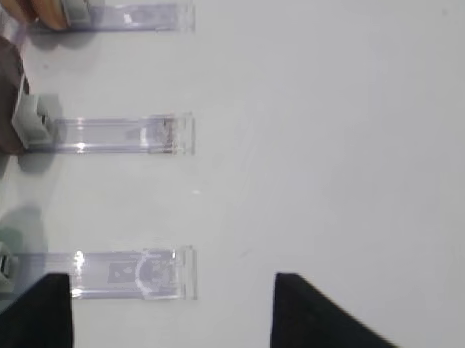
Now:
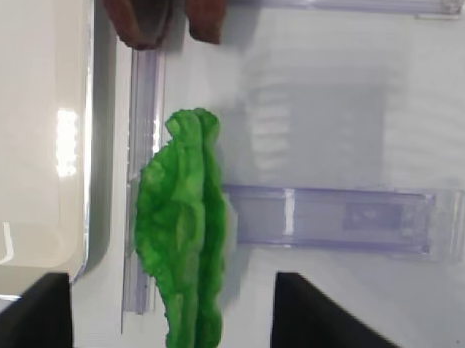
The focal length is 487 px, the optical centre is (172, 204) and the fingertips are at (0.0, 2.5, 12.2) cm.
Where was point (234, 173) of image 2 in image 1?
[28, 247]
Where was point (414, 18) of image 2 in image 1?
[148, 154]
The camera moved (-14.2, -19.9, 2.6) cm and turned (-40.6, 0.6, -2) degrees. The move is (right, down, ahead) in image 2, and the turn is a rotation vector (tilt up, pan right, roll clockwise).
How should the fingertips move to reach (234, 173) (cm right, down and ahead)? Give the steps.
Same point in image 1: (28, 247)
Lens distortion: small
Without the rotation = (28, 247) rotated by (40.6, -0.6, 2) degrees = (-6, -152)
Parallax in y = -152 - 173 = -325 px
Pixels from centre = -152 - 204 = -356 px
Depth = (focal length × move down - pixels from centre × move ahead) / parallax = (487 × (-19.9) - (-356) × 2.6) / (-325) = (-9691.3 - (-925.6)) / (-325) = -8765.7 / (-325) = 27.0 cm
Right of the camera = (x - centre x) × depth / focal length = (234 - 172) × 27.0 / 487 = 3.4 cm
Down from the camera = (y - centre y) × depth / focal length = (173 - 204) × 27.0 / 487 = -1.7 cm
From the fingertips = (right, down, depth) - fingertips = (3.4, -1.7, 27.0) - (0.0, 2.5, 12.2) = (3.4, -4.2, 14.8) cm
Between the fingers? no
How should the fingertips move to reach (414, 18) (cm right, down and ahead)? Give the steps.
Same point in image 1: (148, 154)
Lens distortion: small
Without the rotation = (148, 154) rotated by (40.6, -0.6, 2) degrees = (141, -310)
Parallax in y = -310 - 18 = -328 px
Pixels from centre = -310 - 204 = -514 px
Depth = (focal length × move down - pixels from centre × move ahead) / parallax = (487 × (-19.9) - (-514) × 2.6) / (-328) = (-9691.3 - (-1336.4)) / (-328) = -8354.9 / (-328) = 25.5 cm
Right of the camera ≈ 12.5 cm
Down from the camera ≈ -9.6 cm
From the fingertips = (right, down, depth) - fingertips = (12.5, -9.6, 25.5) - (0.0, 2.5, 12.2) = (12.5, -12.1, 13.3) cm
Between the fingers? no
